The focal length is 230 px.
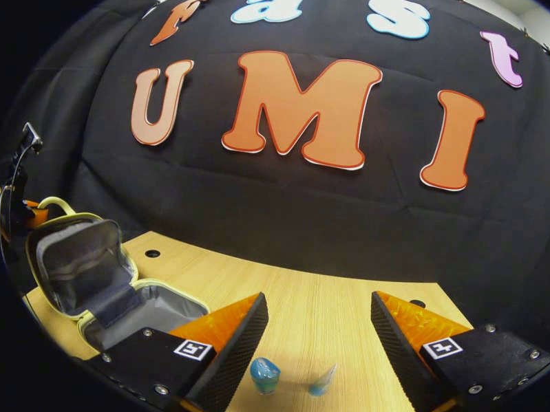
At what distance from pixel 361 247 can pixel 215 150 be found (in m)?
0.507

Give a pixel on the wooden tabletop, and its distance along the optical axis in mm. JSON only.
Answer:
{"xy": [314, 316], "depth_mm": 476}

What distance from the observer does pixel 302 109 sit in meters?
0.475

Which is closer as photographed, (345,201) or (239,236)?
(345,201)

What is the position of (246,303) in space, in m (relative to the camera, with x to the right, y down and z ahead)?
(-0.021, 0.073, 0.135)

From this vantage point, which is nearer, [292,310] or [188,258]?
[292,310]

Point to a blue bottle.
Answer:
(264,375)

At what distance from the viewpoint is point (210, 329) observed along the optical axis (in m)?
0.100

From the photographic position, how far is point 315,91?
1.486ft

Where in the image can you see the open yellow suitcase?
(101, 288)

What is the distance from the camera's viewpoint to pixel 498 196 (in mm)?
406

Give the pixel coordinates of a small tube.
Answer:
(323, 380)

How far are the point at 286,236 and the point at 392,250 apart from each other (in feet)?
1.016

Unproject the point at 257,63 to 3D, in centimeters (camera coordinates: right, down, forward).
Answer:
(-6.6, -41.2, 46.2)

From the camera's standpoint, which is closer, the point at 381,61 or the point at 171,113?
the point at 381,61

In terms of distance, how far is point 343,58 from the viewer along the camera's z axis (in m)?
0.409

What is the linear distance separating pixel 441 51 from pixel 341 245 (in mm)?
706

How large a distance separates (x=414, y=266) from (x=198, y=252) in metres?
0.699

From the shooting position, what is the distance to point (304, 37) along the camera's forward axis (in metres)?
0.413

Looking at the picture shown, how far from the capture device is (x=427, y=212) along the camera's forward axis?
492 mm

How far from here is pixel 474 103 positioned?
0.343m
